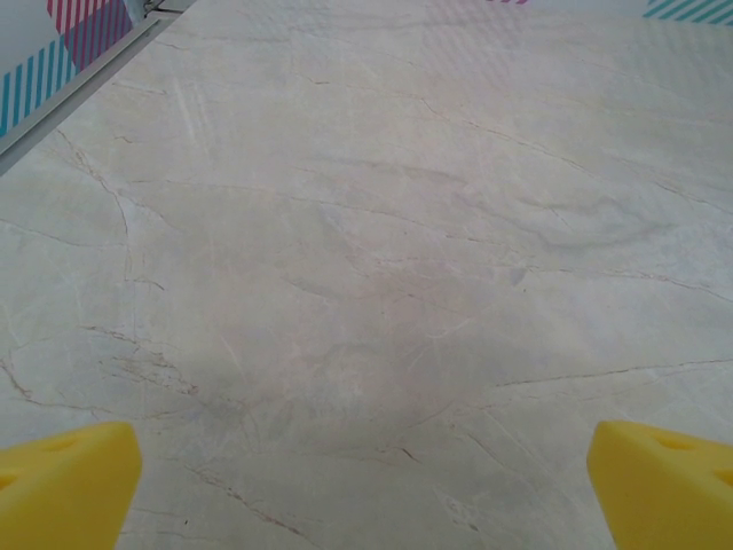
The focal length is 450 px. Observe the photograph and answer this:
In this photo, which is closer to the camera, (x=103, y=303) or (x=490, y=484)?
(x=490, y=484)

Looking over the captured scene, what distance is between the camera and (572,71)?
293mm

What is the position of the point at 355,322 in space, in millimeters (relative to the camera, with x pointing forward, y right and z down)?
(174, -2, 18)

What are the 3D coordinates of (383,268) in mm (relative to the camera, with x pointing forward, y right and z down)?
(190, 10, -3)

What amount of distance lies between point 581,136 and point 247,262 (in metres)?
0.19

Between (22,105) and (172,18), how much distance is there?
0.433ft

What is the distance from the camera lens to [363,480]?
0.14m

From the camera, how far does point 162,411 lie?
0.15 meters

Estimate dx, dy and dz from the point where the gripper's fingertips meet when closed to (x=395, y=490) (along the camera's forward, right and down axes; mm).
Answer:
(44, 10, 31)

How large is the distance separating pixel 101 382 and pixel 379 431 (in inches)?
3.92

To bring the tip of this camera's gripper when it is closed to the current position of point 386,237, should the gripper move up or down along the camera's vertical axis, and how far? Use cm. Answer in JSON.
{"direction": "up", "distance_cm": 5.2}

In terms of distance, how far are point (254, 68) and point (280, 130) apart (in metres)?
0.07

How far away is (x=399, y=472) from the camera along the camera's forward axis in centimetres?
14.1

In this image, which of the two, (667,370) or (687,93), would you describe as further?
(687,93)

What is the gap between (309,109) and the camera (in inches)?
10.33

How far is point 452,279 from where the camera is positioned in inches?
7.38

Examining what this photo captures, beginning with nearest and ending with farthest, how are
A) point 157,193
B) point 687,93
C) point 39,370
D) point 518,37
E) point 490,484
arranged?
point 490,484 → point 39,370 → point 157,193 → point 687,93 → point 518,37

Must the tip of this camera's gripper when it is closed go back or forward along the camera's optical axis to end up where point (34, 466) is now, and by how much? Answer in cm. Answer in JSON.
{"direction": "back", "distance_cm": 2.3}

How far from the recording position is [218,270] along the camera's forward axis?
189 mm

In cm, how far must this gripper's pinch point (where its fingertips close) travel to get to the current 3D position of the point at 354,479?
5.4

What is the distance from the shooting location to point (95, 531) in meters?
0.08

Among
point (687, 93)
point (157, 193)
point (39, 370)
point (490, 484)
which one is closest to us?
point (490, 484)

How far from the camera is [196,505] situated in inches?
5.29

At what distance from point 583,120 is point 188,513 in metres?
0.27

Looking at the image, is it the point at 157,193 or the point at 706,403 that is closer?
the point at 706,403

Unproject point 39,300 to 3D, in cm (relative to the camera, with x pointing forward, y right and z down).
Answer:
(17.9, -12.9, 1.0)
